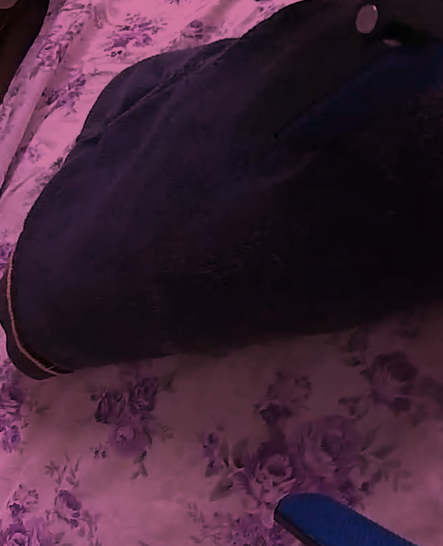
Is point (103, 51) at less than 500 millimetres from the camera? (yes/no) Yes
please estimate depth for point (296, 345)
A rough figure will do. About 157 millimetres
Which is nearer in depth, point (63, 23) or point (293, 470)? Point (293, 470)
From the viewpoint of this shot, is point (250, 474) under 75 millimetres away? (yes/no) No
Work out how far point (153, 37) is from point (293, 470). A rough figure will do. About 329 millimetres
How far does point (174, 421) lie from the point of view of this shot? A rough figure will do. About 174 millimetres
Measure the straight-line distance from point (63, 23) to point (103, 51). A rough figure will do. About 74 millimetres
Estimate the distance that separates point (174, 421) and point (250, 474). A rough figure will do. About 44 millimetres
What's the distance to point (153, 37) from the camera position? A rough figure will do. About 308 millimetres
